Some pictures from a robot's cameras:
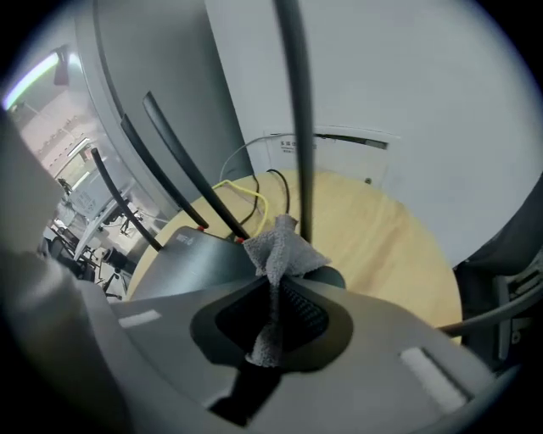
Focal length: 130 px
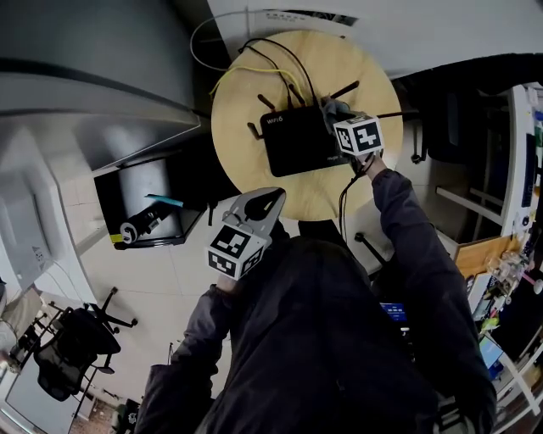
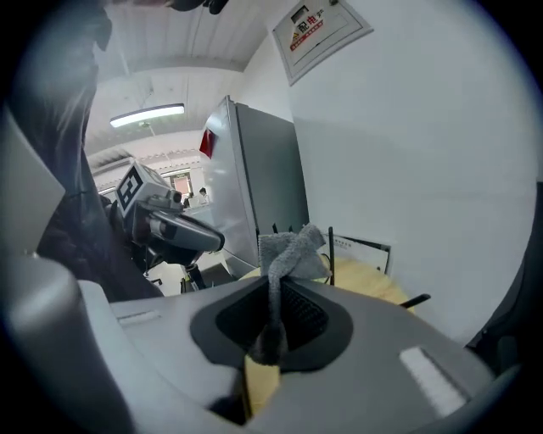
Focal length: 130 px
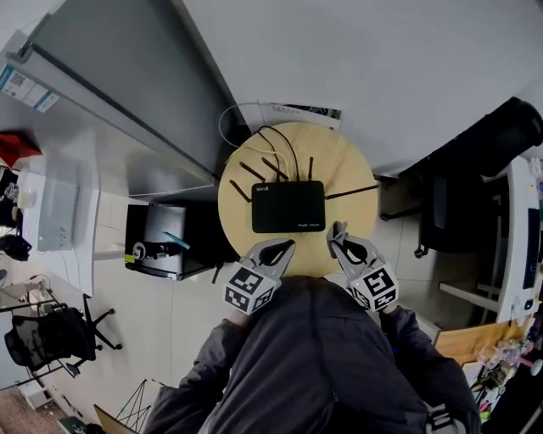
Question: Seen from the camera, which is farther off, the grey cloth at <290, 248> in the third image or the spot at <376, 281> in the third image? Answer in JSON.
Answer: {"result": "spot at <376, 281> in the third image"}

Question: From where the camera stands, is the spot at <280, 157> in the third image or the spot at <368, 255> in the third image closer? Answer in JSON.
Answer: {"result": "spot at <368, 255> in the third image"}

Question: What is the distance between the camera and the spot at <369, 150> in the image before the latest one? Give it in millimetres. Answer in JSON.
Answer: {"result_mm": 349}

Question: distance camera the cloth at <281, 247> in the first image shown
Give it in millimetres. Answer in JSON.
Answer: {"result_mm": 106}

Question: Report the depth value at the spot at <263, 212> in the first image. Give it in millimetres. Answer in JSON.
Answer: {"result_mm": 238}

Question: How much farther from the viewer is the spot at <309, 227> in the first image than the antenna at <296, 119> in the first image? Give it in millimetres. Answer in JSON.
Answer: {"result_mm": 63}

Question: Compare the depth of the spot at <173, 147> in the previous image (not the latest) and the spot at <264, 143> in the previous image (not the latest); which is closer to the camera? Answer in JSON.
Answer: {"result": "spot at <264, 143> in the previous image (not the latest)"}

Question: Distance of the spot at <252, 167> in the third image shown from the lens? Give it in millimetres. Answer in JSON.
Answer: {"result_mm": 571}

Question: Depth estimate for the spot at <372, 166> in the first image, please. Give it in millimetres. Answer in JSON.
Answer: {"result_mm": 219}

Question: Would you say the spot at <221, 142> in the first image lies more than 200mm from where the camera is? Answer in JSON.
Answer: {"result": true}

